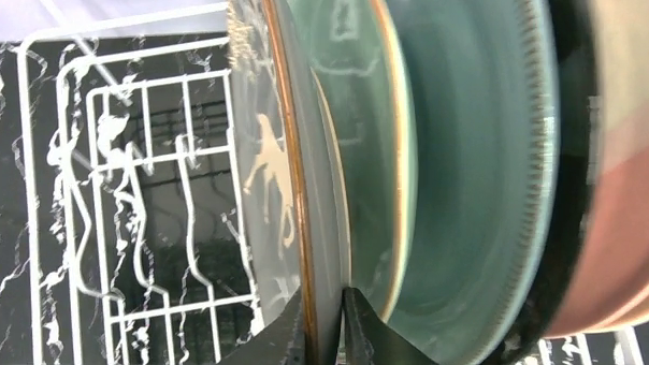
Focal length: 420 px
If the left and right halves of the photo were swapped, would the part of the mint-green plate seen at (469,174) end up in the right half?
no
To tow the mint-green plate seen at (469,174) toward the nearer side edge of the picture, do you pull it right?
yes
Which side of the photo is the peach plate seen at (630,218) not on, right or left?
left
